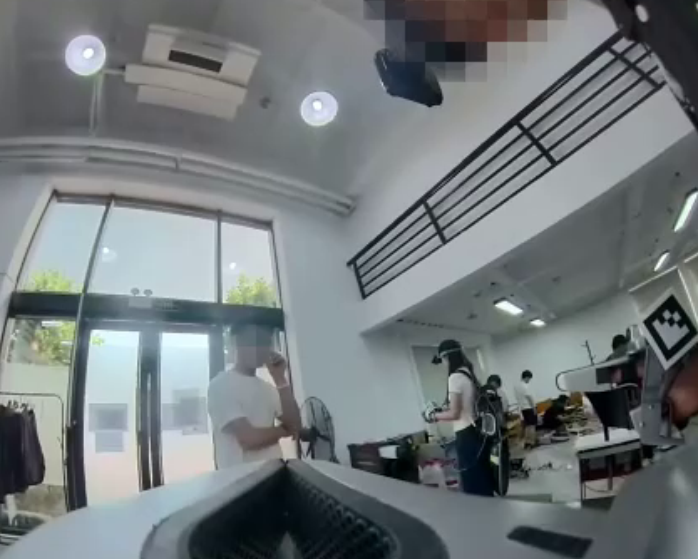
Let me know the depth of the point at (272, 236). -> ~3.96 m
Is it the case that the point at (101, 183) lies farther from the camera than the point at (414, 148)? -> no
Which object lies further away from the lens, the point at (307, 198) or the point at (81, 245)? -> the point at (307, 198)
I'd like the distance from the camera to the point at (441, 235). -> ~3.24 m
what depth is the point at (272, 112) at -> ~3.61 m
